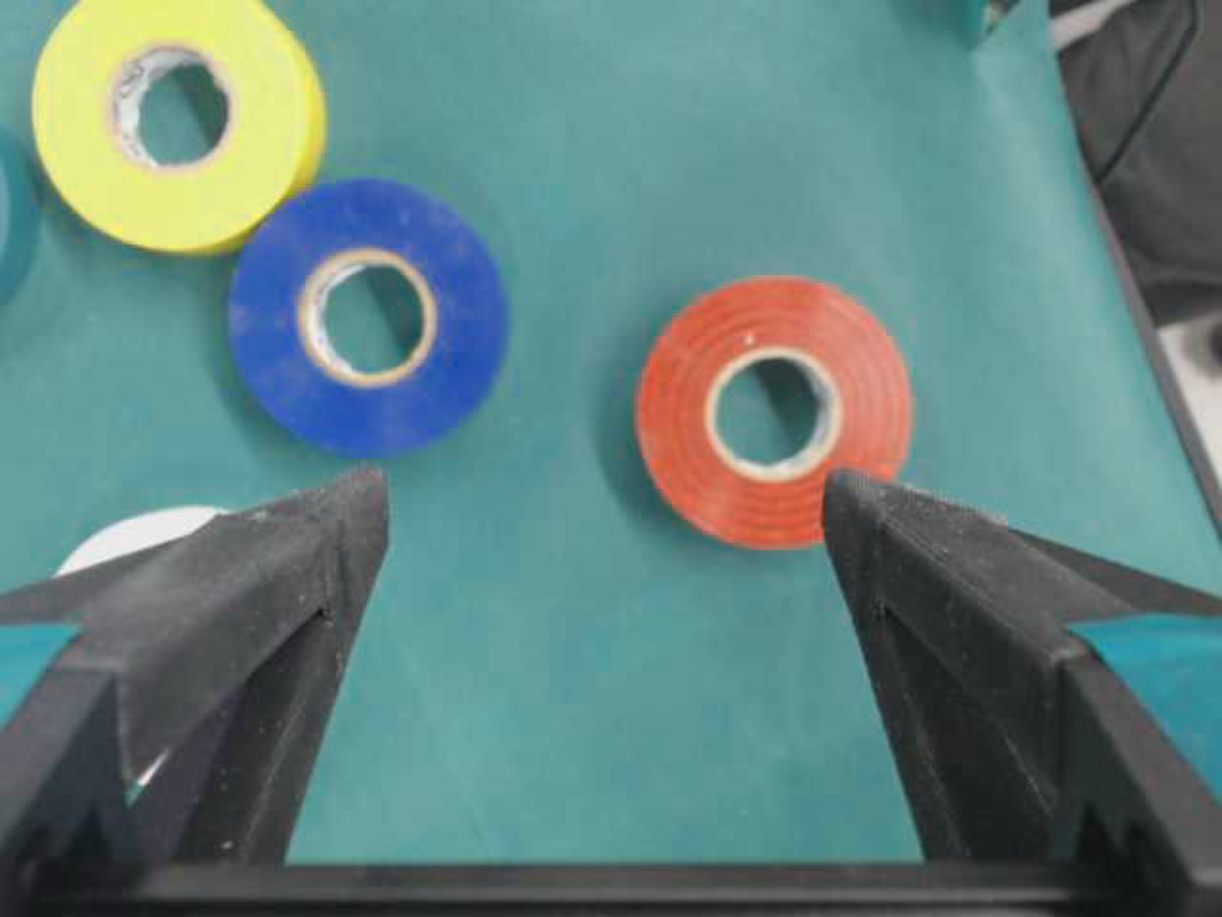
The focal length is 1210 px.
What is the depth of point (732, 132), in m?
0.346
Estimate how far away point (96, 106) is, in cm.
32.7
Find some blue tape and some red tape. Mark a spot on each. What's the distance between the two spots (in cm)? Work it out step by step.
Blue tape: at (367, 214), depth ≈ 32.9 cm
Red tape: at (766, 507), depth ≈ 33.3 cm
Offset across the image ≈ 13.5 cm
Depth offset = 33.3 - 32.9 = 0.4 cm
Straight-line distance = sqrt(offset across the image^2 + depth offset^2) = sqrt(13.5^2 + 0.4^2) = 13.5 cm
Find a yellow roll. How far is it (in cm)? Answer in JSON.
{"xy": [111, 48], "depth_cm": 32.6}
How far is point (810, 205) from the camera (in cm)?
34.7
